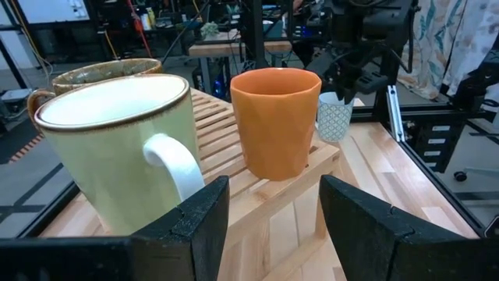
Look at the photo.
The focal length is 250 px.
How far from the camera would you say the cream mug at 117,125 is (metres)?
0.137
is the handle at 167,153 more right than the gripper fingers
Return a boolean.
False
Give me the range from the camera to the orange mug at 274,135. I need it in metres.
0.234
